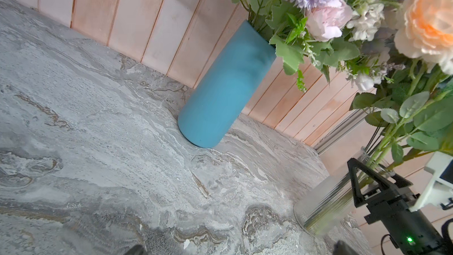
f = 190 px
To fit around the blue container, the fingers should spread 3.3 inches.
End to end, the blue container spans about 8.2 inches.
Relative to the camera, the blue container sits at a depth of 12.1 inches.
